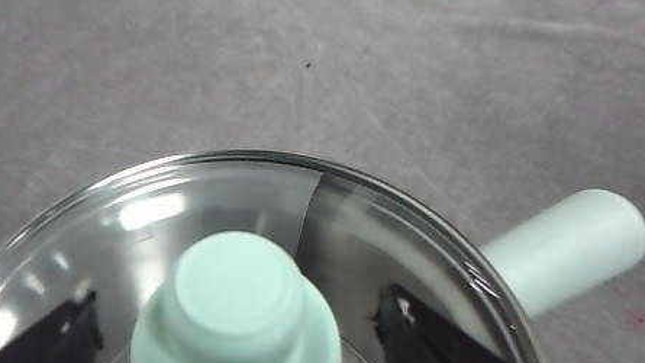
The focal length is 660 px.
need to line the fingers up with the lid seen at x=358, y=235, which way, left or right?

right

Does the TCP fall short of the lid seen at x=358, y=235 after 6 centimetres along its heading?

yep

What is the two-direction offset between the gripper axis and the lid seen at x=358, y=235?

3.8 centimetres to the right; 3.0 centimetres down

